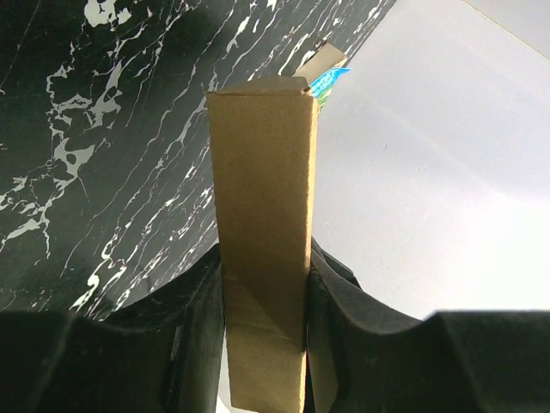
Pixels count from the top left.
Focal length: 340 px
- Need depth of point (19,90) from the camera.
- 5.3 in
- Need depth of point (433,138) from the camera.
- 26.0 in
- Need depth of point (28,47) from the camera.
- 5.0 in
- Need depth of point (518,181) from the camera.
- 25.2 in
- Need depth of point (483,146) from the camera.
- 25.5 in
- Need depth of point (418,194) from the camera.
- 26.4 in
